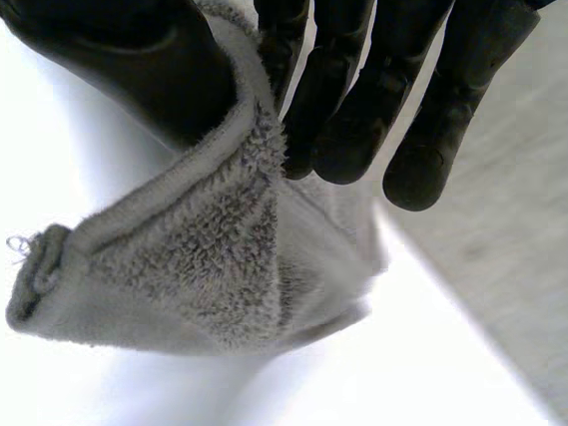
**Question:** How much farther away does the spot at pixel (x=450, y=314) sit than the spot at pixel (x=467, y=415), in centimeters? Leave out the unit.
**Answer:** 11.6

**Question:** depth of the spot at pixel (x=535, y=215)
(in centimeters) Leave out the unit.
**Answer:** 50.2

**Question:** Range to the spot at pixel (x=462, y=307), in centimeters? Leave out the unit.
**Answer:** 56.7

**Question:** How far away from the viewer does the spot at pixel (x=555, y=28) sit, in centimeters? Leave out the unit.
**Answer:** 47.5

